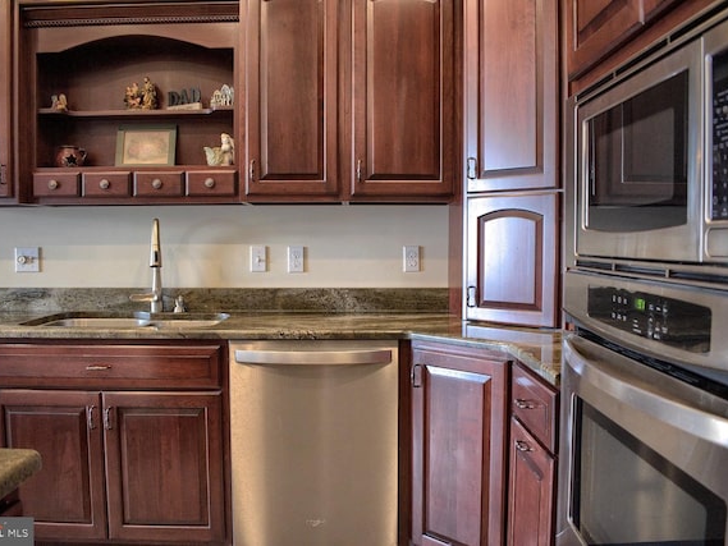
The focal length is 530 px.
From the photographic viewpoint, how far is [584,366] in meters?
0.95

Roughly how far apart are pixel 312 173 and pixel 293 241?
0.44m

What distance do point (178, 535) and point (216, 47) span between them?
1.89m

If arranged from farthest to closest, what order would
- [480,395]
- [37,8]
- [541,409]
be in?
1. [37,8]
2. [480,395]
3. [541,409]

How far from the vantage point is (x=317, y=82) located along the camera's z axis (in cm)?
205

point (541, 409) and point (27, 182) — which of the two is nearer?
point (541, 409)

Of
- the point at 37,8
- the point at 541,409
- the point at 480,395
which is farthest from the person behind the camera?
the point at 37,8

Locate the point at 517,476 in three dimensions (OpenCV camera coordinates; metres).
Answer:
(0.44, 0.58, 1.51)

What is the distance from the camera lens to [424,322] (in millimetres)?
2026

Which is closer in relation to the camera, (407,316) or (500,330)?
(500,330)

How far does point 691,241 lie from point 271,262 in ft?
6.24

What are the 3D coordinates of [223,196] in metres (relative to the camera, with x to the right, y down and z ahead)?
(-0.57, -0.31, 2.10)

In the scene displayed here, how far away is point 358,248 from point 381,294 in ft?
0.78

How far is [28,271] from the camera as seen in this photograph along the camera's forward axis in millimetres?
2450

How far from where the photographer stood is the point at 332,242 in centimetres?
242

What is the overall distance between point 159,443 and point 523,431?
1254 millimetres

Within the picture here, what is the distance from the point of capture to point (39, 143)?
2.20m

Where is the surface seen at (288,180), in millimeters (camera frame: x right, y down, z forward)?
(-300, -366, 2083)

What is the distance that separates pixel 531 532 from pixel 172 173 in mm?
1772

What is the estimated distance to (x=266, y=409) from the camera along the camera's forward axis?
6.06 ft

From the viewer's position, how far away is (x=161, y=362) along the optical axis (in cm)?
185

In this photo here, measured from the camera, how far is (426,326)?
1.92 meters

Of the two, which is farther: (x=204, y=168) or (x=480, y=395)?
(x=204, y=168)
